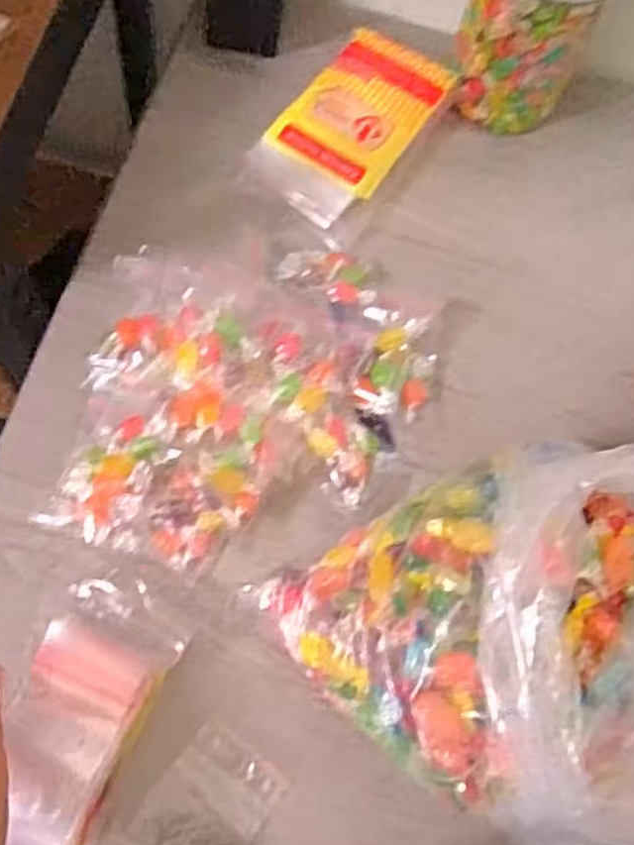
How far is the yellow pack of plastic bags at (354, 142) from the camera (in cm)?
54.4
